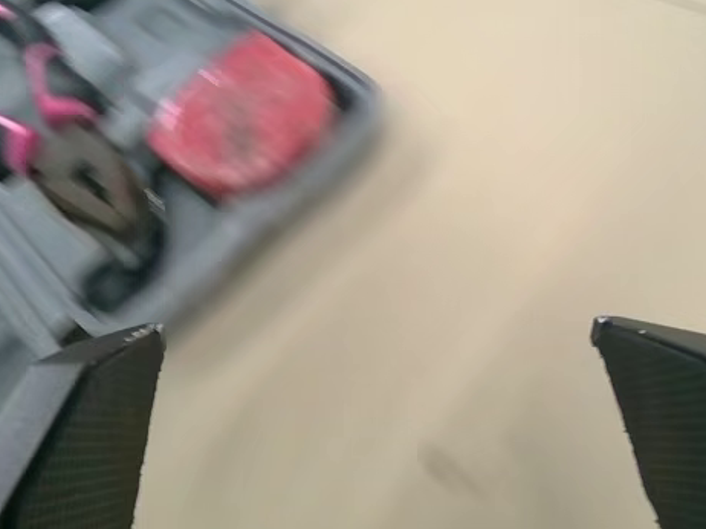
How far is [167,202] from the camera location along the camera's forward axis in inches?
8.43

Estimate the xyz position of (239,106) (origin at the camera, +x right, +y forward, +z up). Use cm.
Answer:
(-4.1, 21.4, 5.6)

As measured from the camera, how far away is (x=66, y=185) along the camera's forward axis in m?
0.209

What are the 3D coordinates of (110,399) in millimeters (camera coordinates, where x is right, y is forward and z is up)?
(-31, 75, -17)

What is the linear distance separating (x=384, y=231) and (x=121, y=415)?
13.6 centimetres

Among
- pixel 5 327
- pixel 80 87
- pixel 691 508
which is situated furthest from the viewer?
pixel 80 87

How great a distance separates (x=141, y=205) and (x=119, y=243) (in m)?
0.016

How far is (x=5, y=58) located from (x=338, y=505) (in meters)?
0.248

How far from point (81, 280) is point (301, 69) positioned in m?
0.107

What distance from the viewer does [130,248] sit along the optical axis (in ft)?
0.646

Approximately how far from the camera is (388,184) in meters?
0.214

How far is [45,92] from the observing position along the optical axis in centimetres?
23.1

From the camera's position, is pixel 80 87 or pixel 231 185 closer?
pixel 231 185

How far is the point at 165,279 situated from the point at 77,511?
0.135m

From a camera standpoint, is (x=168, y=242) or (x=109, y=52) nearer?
(x=168, y=242)

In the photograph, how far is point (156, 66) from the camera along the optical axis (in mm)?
251

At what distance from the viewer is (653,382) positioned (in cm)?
8.6

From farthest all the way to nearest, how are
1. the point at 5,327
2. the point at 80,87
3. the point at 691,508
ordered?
the point at 80,87, the point at 5,327, the point at 691,508

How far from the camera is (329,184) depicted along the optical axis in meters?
0.211

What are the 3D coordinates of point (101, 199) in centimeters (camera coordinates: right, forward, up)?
(-8.7, 20.6, 2.3)

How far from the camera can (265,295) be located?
197 mm

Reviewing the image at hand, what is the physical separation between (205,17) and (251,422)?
0.591 feet

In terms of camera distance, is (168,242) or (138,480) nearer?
(138,480)
